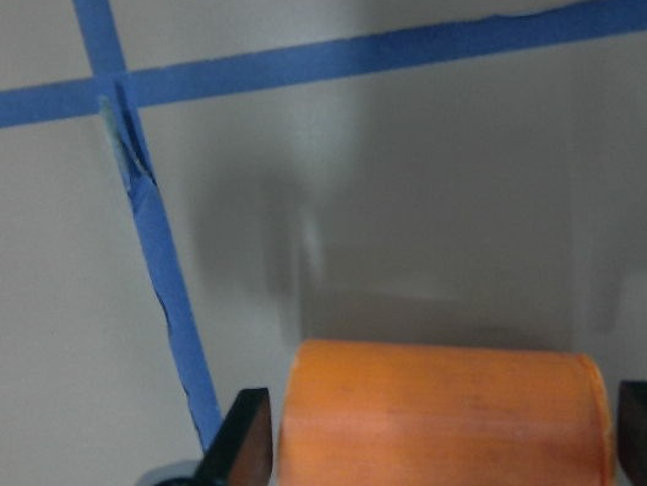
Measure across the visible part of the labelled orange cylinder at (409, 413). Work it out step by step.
Physical span ≈ 8.0 cm
Endpoints: (283, 413), (608, 413)
Span in the image = 608 - 283 = 325 px
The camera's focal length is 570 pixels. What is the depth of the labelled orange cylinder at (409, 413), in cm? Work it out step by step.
Depth = focal length × physical span / span in the image = 570 × 8.0 / 325 = 14.0 cm
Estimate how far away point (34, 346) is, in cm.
18.2
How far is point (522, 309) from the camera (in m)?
0.17
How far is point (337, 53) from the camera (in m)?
0.15
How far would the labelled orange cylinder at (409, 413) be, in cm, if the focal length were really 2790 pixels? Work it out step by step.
Depth = focal length × physical span / span in the image = 2790 × 8.0 / 325 = 68.7 cm
